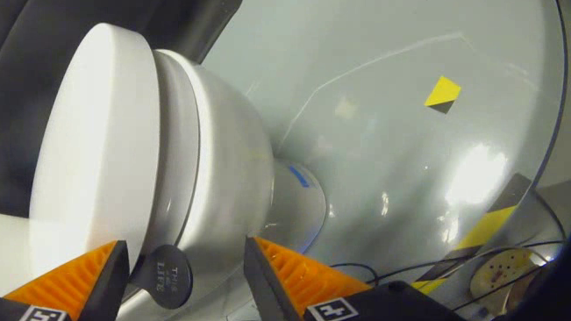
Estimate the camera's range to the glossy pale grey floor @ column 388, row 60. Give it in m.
0.347
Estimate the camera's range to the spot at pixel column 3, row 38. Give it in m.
0.336
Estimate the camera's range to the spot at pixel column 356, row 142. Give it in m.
0.354
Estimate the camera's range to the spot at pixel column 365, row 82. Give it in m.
0.363
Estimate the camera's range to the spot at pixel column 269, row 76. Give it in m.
0.468
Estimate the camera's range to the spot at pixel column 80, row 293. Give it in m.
0.074
